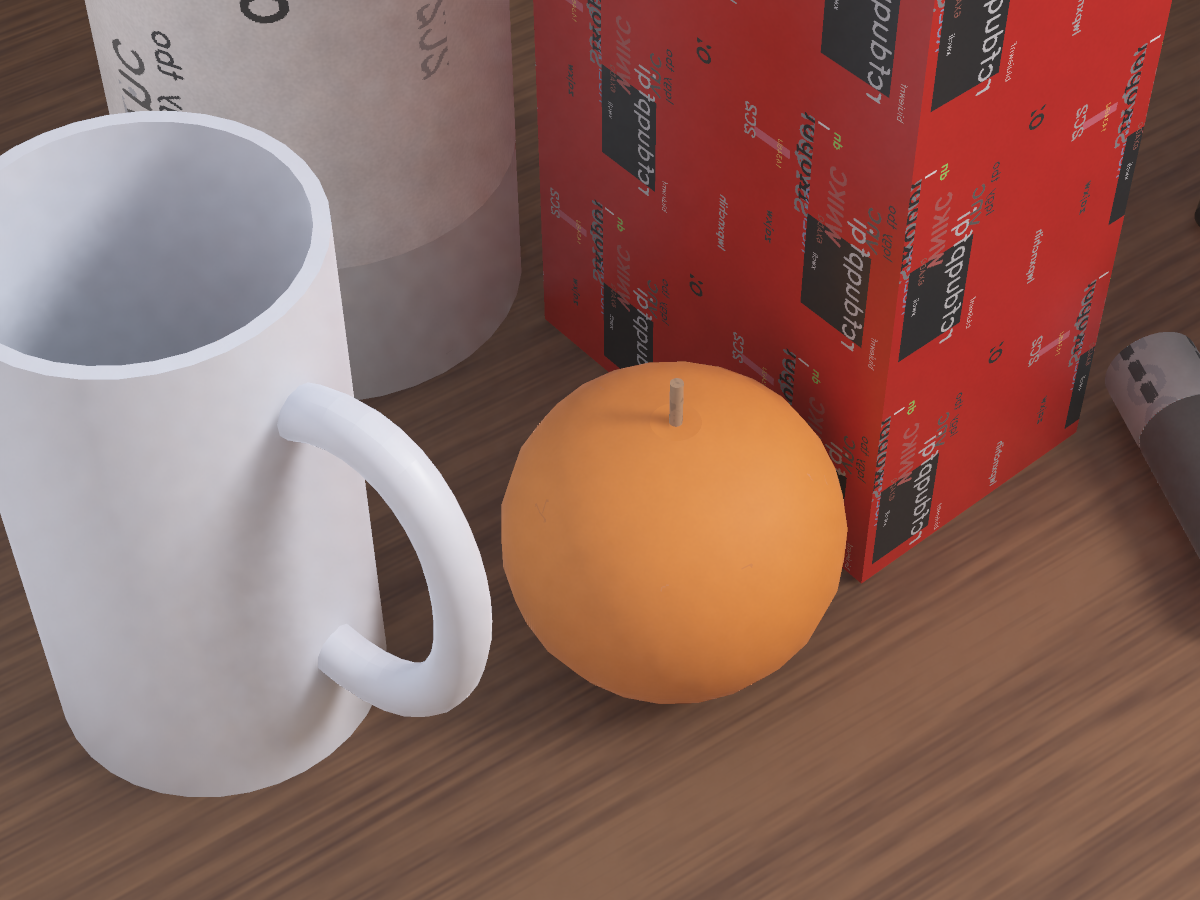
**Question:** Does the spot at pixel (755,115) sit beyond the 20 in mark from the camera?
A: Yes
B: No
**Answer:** B

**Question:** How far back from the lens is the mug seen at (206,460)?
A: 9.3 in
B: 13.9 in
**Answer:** B

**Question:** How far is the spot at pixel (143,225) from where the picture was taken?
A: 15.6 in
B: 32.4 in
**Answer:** A

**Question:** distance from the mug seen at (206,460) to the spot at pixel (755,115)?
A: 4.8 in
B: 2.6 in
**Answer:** A

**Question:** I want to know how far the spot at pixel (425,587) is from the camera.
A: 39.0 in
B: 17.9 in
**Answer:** B

